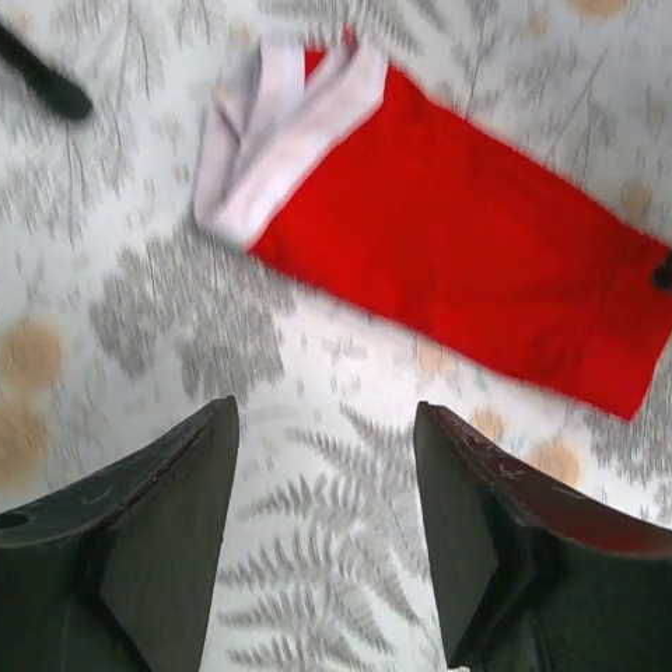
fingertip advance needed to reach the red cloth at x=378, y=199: 14.5cm.
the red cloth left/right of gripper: Right.
